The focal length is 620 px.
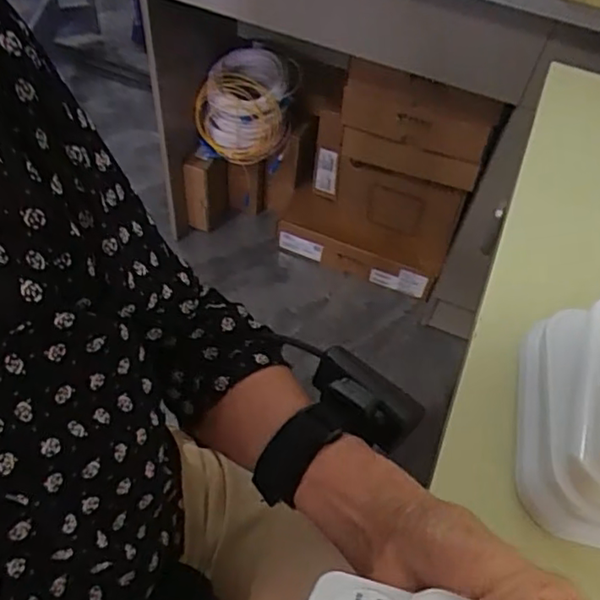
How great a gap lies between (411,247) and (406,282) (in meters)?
0.08

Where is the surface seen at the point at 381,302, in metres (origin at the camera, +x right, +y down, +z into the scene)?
(0.186, 0.007, 1.405)

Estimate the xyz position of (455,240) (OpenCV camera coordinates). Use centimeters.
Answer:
(30.7, -11.7, 121.5)

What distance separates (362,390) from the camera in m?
0.38

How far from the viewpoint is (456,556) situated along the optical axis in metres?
0.27

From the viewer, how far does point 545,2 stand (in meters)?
0.73

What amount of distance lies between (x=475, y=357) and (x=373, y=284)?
317 mm

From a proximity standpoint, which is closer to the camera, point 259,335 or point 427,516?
point 427,516

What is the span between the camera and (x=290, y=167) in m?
1.47

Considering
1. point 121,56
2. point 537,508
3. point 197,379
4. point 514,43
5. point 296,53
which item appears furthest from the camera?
point 121,56

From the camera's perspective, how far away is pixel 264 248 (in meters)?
1.48

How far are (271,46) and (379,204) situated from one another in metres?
0.42

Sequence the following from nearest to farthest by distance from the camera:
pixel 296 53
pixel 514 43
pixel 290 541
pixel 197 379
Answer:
pixel 197 379 → pixel 290 541 → pixel 514 43 → pixel 296 53

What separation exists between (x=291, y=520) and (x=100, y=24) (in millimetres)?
1921

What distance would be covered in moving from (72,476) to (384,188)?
3.527ft

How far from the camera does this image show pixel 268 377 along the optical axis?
0.39 metres

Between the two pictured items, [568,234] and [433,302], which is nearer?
[568,234]

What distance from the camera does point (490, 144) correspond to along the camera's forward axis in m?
1.01

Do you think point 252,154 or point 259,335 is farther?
point 252,154

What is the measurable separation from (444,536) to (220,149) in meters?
1.17

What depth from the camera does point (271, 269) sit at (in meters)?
1.47

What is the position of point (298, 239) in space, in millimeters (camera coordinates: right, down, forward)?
(-3, -139, 1419)

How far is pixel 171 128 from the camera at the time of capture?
52.88 inches
